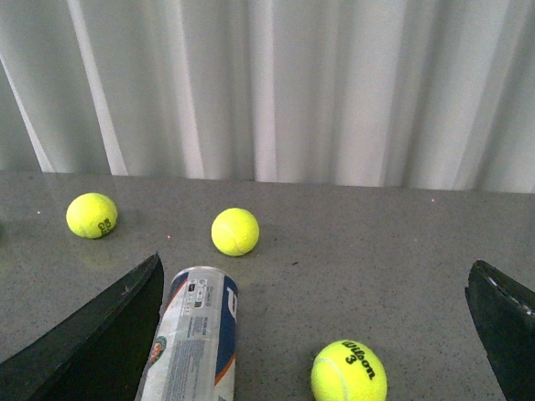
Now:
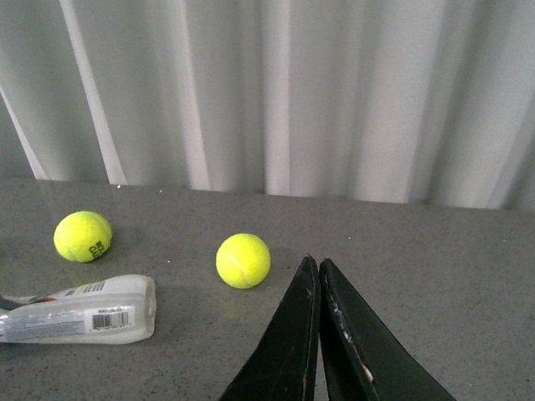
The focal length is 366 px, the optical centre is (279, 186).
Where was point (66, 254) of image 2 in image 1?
[77, 229]
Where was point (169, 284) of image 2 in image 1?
[170, 254]
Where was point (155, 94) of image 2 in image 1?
[153, 91]
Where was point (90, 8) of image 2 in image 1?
[96, 14]
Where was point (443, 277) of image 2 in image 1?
[411, 245]
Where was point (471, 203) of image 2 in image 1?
[439, 186]
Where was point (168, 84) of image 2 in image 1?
[165, 82]
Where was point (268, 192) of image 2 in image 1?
[257, 179]
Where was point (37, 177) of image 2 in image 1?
[43, 170]
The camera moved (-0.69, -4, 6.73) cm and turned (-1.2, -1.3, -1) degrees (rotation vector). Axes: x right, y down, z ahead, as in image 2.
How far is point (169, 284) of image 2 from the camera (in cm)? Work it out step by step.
Match in image 1: (170, 254)
Lens distortion: small
With the camera's turn undone = (170, 254) rotated by (1.2, 1.3, 1) degrees = (178, 244)
Parallax in y = 244 − 284 = -40 px
Pixels from centre = 244 − 186 = 58 px
Depth = (focal length × move down − pixels from centre × move ahead) ÷ parallax = (366 × (-4) − 58 × 6.73) ÷ (-40) = (-1464 − 390.34) ÷ (-40) = -1854.34 ÷ (-40) = 46.4 cm
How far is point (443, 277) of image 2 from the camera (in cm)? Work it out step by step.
Match in image 1: (411, 245)
Lens distortion: small
With the camera's turn undone = (411, 245) rotated by (1.2, 1.3, 1) degrees = (419, 240)
Parallax in y = 240 − 277 = -37 px
Pixels from centre = 240 − 186 = 54 px
Depth = (focal length × move down − pixels from centre × move ahead) ÷ parallax = (366 × (-4) − 54 × 6.73) ÷ (-37) = (-1464 − 363.42) ÷ (-37) = -1827.42 ÷ (-37) = 49.4 cm
